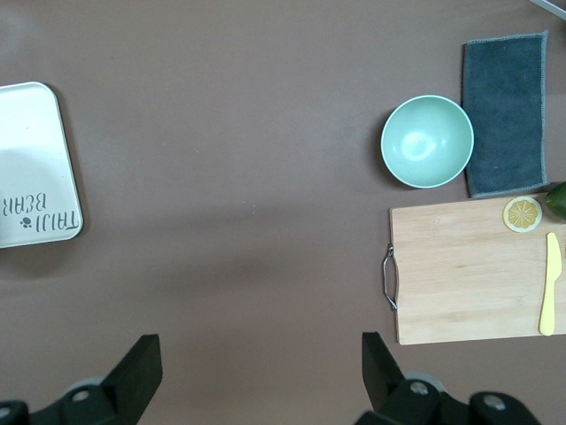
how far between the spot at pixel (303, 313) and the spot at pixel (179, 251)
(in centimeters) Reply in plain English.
Measured point to point, the spot at pixel (303, 313) and the spot at pixel (179, 251) are 24.2 centimeters apart.

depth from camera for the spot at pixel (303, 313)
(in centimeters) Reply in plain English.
The spot at pixel (303, 313) sits 59.4 centimeters from the camera.

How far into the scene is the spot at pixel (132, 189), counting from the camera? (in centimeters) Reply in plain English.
The distance between the lens and the spot at pixel (132, 189) is 58.3 centimeters.

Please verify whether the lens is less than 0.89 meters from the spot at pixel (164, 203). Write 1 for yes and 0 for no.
1

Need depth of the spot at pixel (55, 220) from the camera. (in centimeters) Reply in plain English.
The spot at pixel (55, 220) sits 59.4 centimeters from the camera.

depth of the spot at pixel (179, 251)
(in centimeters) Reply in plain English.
The spot at pixel (179, 251) is at a depth of 59.2 centimeters.

